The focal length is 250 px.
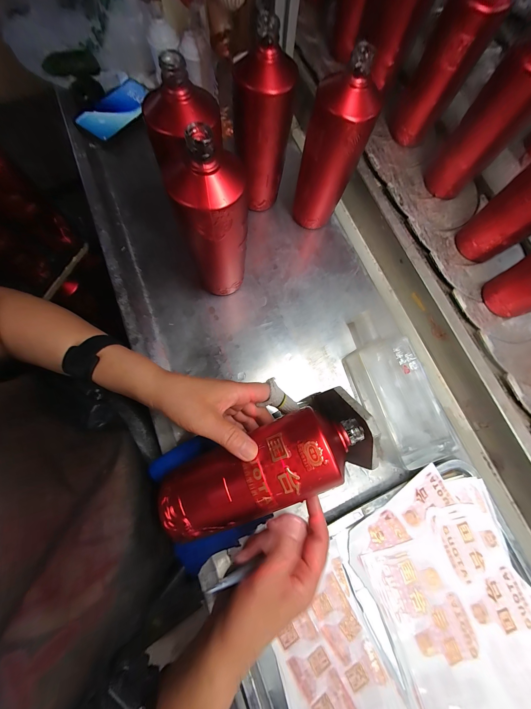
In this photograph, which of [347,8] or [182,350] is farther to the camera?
[347,8]

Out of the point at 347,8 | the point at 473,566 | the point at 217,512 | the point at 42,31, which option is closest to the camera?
the point at 217,512

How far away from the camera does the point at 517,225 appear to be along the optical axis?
363mm

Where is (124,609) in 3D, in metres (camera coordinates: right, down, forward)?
(-0.126, 0.228, 0.220)

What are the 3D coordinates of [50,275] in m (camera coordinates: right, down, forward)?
(-0.445, -0.164, 0.508)

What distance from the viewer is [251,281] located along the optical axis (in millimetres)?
413

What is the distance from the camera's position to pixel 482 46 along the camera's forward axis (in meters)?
0.369

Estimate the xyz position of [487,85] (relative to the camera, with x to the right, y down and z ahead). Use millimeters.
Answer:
(319, -386, 353)

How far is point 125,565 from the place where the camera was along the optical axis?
22.8 centimetres

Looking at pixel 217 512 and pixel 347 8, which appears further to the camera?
pixel 347 8

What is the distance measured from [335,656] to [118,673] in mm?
244

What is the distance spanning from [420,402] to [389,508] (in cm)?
14.9

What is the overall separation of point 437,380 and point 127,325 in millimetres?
522

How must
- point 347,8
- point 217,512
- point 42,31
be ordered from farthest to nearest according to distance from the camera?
1. point 347,8
2. point 42,31
3. point 217,512

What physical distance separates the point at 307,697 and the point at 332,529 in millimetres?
172

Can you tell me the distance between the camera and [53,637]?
163 mm

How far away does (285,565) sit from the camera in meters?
0.200

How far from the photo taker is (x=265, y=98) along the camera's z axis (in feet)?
0.960

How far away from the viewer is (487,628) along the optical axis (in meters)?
0.309

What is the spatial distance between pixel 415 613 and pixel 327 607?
0.114 meters

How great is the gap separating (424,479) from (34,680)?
0.408 meters

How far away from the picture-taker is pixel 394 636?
0.304m

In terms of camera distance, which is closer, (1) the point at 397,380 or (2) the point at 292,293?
(1) the point at 397,380
